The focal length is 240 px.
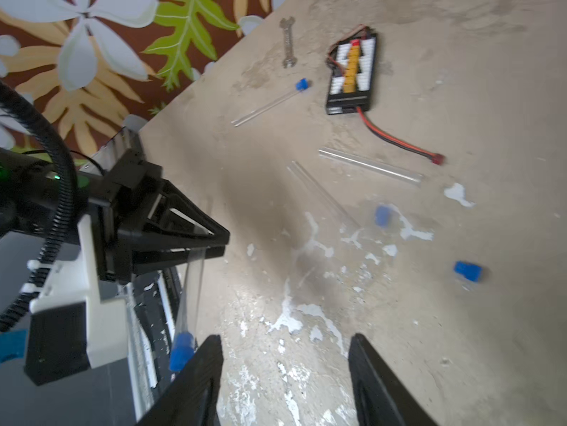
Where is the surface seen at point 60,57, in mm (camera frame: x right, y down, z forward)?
(-453, -293, 480)

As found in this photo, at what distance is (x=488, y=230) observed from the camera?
0.255 metres

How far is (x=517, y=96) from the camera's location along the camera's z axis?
29.3cm

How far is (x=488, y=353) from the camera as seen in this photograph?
0.221 metres

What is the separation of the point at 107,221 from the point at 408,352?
0.967 ft

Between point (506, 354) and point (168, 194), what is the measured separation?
33.8 cm

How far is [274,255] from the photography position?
33.8 centimetres

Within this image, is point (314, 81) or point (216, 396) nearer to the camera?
point (216, 396)

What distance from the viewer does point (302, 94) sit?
0.430m

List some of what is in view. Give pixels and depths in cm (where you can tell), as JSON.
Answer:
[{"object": "clear test tube", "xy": [192, 295]}, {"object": "blue stopper", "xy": [180, 350], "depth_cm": 16.2}]

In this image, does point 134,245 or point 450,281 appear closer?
point 134,245

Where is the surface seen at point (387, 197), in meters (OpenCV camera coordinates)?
(0.134, -0.018, 0.307)

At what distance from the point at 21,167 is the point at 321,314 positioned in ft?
0.996

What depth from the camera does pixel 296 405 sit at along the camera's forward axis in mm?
264

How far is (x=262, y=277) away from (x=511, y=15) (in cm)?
49.1

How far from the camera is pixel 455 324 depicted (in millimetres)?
238

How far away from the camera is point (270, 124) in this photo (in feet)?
1.423

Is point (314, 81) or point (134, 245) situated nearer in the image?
point (134, 245)
